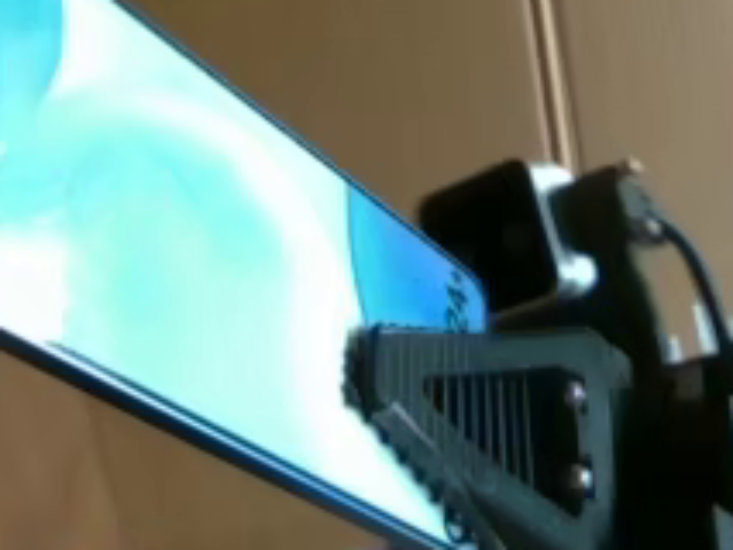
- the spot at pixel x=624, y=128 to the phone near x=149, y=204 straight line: 755 millimetres
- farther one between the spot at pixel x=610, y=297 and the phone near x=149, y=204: the spot at pixel x=610, y=297
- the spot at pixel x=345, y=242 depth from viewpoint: 249 millimetres
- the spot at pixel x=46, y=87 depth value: 189 millimetres
